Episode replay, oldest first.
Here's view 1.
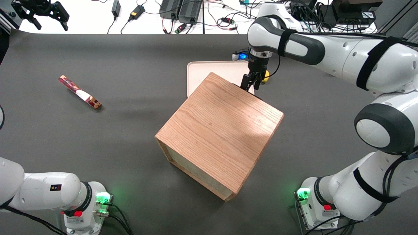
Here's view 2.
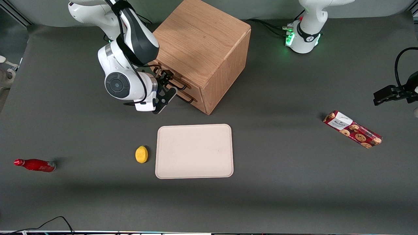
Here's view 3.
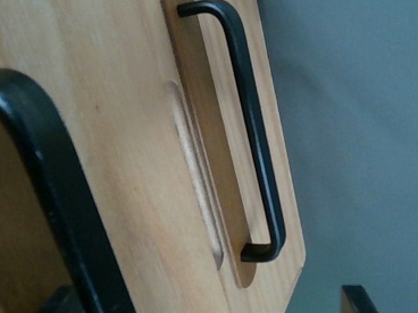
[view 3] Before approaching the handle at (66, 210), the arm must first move 3.4 centimetres to the left and 4.1 centimetres up.
